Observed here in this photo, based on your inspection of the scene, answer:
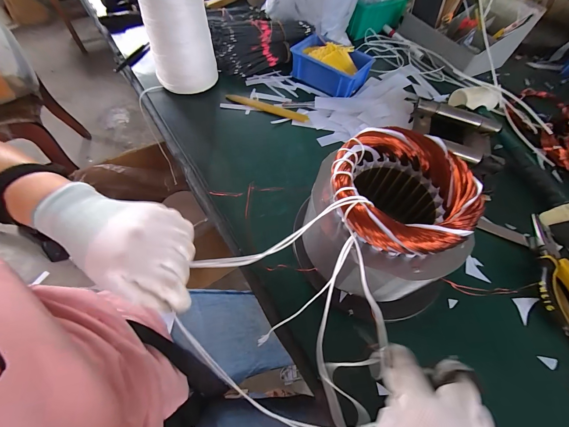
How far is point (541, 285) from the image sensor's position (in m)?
0.330

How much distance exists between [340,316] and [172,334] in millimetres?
282

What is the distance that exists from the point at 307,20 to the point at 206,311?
631 millimetres

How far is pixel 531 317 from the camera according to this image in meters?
0.317

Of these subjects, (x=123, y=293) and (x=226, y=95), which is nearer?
(x=123, y=293)

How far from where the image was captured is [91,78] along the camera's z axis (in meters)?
1.764

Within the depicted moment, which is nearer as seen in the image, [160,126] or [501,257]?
[501,257]

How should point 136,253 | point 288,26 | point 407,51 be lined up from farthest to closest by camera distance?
point 407,51 > point 288,26 > point 136,253

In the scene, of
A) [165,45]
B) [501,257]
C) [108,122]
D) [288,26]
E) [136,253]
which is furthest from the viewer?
[108,122]

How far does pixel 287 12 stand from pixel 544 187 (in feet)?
1.961

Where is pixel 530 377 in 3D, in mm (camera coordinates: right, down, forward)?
(269, 180, 286)

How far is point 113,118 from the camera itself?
153.9cm

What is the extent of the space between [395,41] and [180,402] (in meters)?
0.862

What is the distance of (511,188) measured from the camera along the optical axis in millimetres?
416

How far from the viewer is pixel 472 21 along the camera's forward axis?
0.556 m

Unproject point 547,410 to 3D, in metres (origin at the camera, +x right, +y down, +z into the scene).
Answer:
(0.272, 0.203, 0.270)

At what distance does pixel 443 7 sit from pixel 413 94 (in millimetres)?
238

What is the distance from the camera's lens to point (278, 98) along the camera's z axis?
51.9 centimetres

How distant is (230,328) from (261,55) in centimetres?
54.7

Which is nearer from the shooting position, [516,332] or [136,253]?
[136,253]

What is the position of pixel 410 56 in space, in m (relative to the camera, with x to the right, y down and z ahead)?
(0.308, -0.385, 0.639)

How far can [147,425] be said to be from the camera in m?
0.291

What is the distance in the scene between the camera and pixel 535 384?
28.2 centimetres
